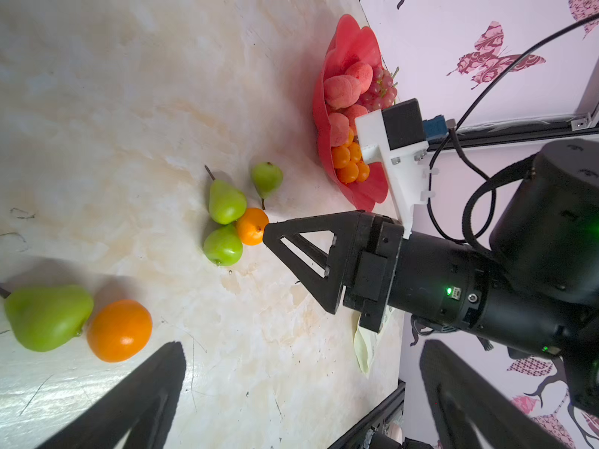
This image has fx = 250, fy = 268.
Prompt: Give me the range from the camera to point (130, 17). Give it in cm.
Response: 16.3 cm

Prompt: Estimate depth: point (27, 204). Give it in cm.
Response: 13.3 cm

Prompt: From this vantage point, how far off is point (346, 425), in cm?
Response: 46.4 cm

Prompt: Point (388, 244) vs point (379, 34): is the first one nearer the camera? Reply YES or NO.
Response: YES

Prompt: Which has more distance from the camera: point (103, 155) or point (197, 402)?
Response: Point (197, 402)

